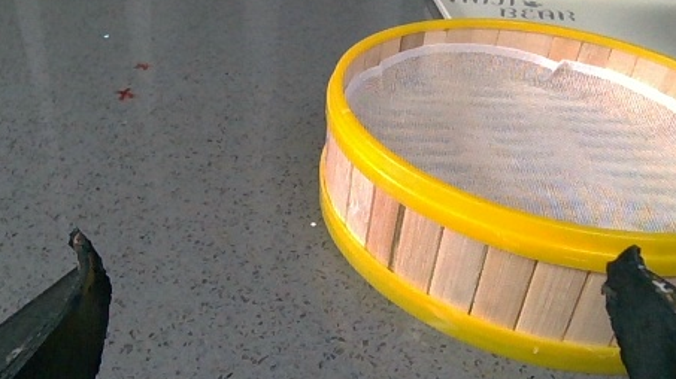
The wooden steamer basket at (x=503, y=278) sits on which side of the fingers, left or right?
=> right
how far away is the wooden steamer basket from the camera in this shot
=> 22 centimeters
